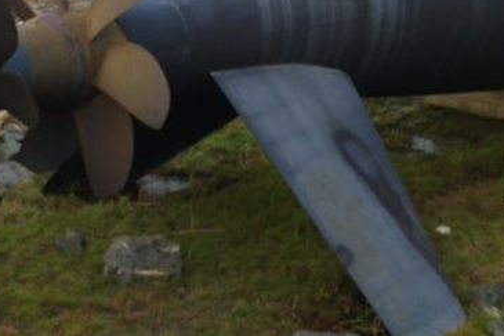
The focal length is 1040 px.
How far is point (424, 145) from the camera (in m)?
9.42
